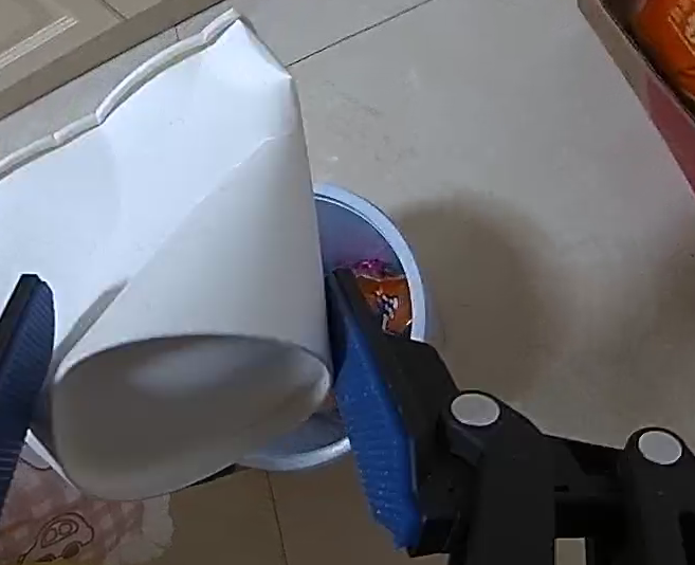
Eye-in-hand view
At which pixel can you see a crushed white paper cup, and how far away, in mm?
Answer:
x=172, y=233, 112 mm
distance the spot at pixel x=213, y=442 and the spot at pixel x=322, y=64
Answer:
About 817 mm.
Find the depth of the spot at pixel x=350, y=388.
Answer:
About 106 mm.
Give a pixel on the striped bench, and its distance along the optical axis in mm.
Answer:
I can't tell, because I don't see any striped bench.
